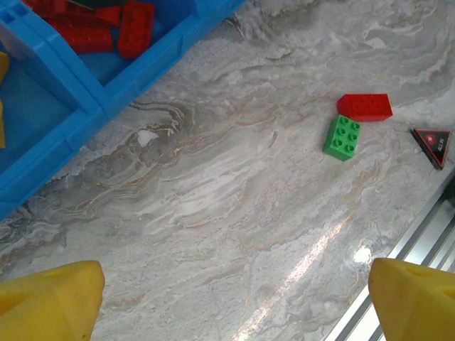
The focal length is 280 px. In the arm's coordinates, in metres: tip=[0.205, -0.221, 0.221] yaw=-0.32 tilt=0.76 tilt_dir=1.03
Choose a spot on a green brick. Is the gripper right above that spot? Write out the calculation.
Green brick: pixel (341, 137)
Spot straight below the gripper: (195, 261)
Offset right in the picture ≈ 0.172 m
Offset up in the picture ≈ 0.142 m
Picture right, in the arm's axes = (cos(yaw), sin(yaw)) = (cos(-0.32), sin(-0.32)) = (0.949, -0.315)
Picture up, in the arm's axes = (-sin(yaw), cos(yaw)) = (0.315, 0.949)
Move = offset right × picture right + offset up × picture up = 0.172 × (0.949, -0.315) + 0.142 × (0.315, 0.949) = (0.208, 0.081) m
Goal = tip + move = (0.205, -0.221) + (0.208, 0.081) = (0.413, -0.140) m
Length of the move = √(0.208² + 0.081²) = 0.223 m
Lined up (within 0.02 m)? 0.223 ≥ 0.02, so no
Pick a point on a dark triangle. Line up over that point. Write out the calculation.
Dark triangle: pixel (433, 139)
Spot straight below the gripper: (195, 261)
Offset right in the picture ≈ 0.321 m
Offset up in the picture ≈ 0.156 m
Picture right, in the arm's axes = (cos(yaw), sin(yaw)) = (cos(-0.32), sin(-0.32)) = (0.949, -0.315)
Picture up, in the arm's axes = (-sin(yaw), cos(yaw)) = (0.315, 0.949)
Move = offset right × picture right + offset up × picture up = 0.321 × (0.949, -0.315) + 0.156 × (0.315, 0.949) = (0.354, 0.047) m
Goal = tip + move = (0.205, -0.221) + (0.354, 0.047) = (0.559, -0.174) m
Length of the move = √(0.354² + 0.047²) = 0.357 m
Lined up already (within 0.02 m)? 0.357 ≥ 0.02, so no
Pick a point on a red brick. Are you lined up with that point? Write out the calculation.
Red brick: pixel (364, 106)
Spot straight below the gripper: (195, 261)
Offset right in the picture ≈ 0.206 m
Offset up in the picture ≈ 0.185 m
Picture right, in the arm's axes = (cos(yaw), sin(yaw)) = (cos(-0.32), sin(-0.32)) = (0.949, -0.315)
Picture up, in the arm's axes = (-sin(yaw), cos(yaw)) = (0.315, 0.949)
Move = offset right × picture right + offset up × picture up = 0.206 × (0.949, -0.315) + 0.185 × (0.315, 0.949) = (0.254, 0.111) m
Goal = tip + move = (0.205, -0.221) + (0.254, 0.111) = (0.459, -0.110) m
Length of the move = √(0.254² + 0.111²) = 0.277 m
Lined up (within 0.02 m)? 0.277 ≥ 0.02, so no
